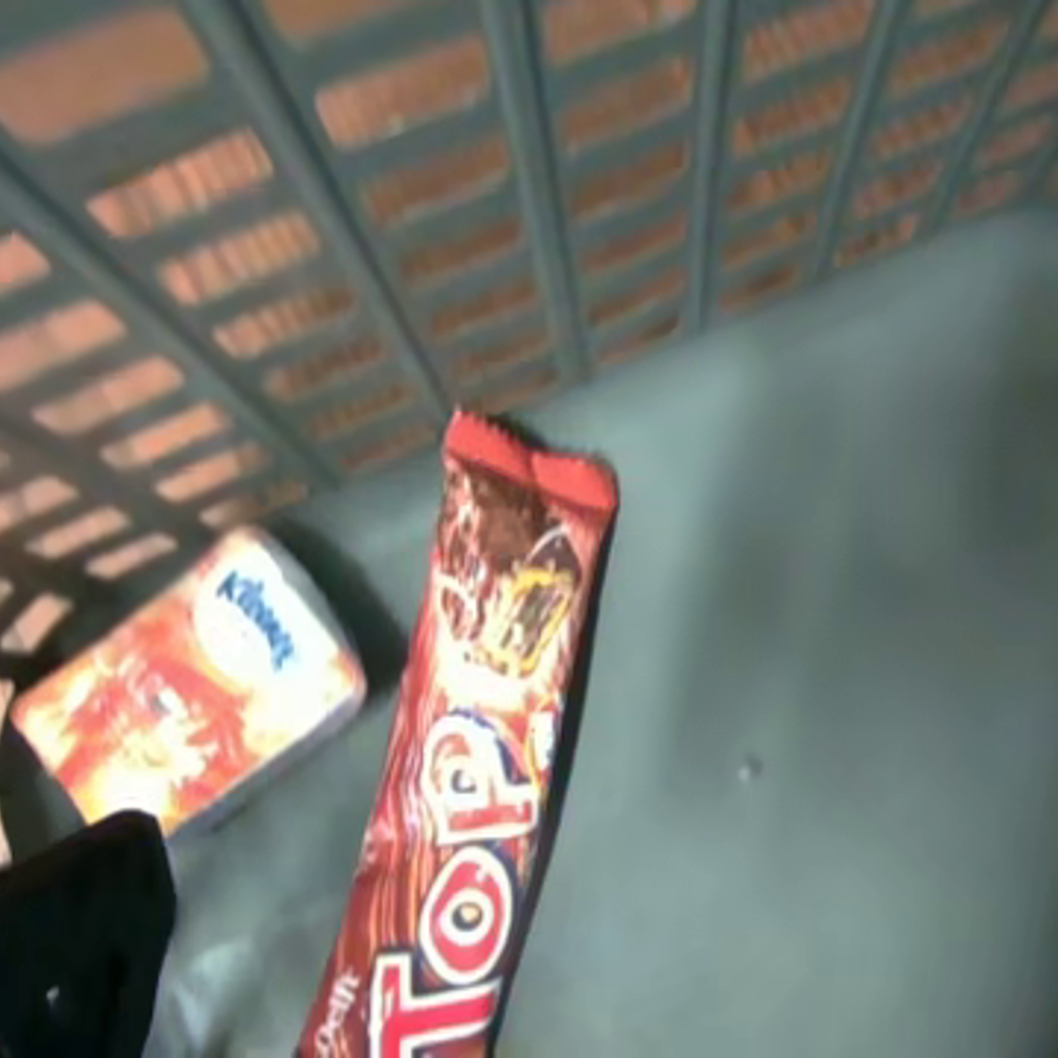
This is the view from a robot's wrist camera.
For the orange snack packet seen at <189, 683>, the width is 2.0 inches.
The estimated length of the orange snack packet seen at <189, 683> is 3.0 inches.
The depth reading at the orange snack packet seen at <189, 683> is 9.1 inches.
